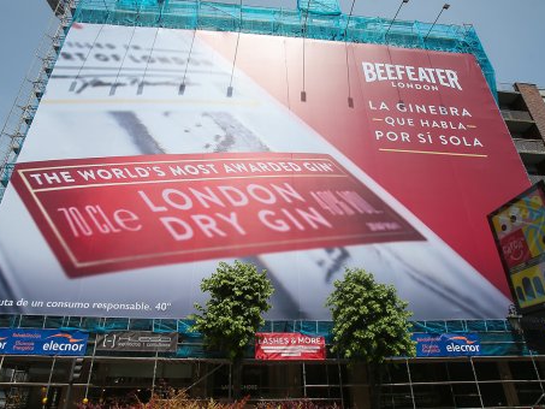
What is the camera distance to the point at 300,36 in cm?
2820

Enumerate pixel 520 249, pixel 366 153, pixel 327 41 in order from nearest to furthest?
1. pixel 520 249
2. pixel 366 153
3. pixel 327 41

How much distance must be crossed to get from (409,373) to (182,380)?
1026 cm

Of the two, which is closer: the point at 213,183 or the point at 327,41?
the point at 213,183

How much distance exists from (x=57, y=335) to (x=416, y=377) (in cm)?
1672

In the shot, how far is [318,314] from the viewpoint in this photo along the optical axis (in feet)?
60.8

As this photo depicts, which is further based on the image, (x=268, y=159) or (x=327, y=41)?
(x=327, y=41)

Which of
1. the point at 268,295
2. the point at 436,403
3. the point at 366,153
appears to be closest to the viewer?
the point at 268,295

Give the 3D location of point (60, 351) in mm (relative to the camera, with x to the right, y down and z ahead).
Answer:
(-8543, 5943, 15844)

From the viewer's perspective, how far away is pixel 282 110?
2382cm

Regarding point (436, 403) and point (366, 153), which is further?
point (366, 153)

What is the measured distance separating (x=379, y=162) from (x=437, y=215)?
425cm

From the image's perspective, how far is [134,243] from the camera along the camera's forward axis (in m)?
18.7

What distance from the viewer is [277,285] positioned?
18840mm

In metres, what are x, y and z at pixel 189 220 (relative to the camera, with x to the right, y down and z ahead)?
(-4.12, 0.80, 19.62)

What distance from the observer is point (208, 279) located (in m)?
16.6

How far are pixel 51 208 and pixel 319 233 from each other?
13224 mm

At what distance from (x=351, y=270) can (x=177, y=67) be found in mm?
15861

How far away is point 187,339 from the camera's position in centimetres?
1719

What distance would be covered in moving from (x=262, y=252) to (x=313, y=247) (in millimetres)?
2565

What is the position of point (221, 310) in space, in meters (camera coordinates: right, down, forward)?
(-2.00, 4.20, 15.67)

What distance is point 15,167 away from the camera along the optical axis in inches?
780

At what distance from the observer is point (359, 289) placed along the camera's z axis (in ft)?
54.0
